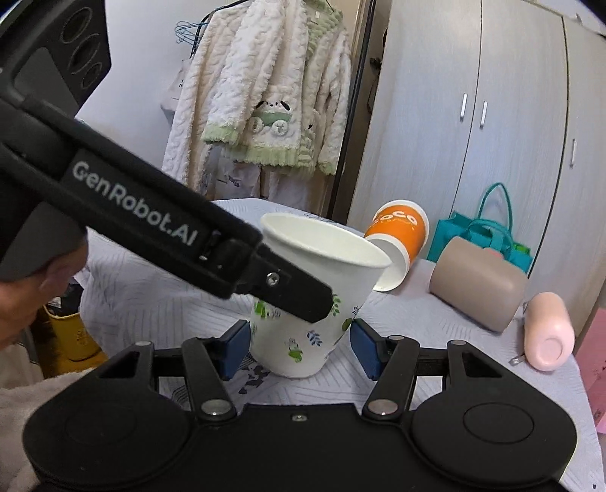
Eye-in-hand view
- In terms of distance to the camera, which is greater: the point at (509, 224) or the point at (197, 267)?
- the point at (509, 224)
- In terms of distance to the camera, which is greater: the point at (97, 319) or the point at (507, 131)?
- the point at (507, 131)
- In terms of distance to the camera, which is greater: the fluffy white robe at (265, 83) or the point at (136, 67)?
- the point at (136, 67)
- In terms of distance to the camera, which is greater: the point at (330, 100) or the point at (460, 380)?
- the point at (330, 100)
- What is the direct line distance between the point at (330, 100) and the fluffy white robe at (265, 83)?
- 12.3 in
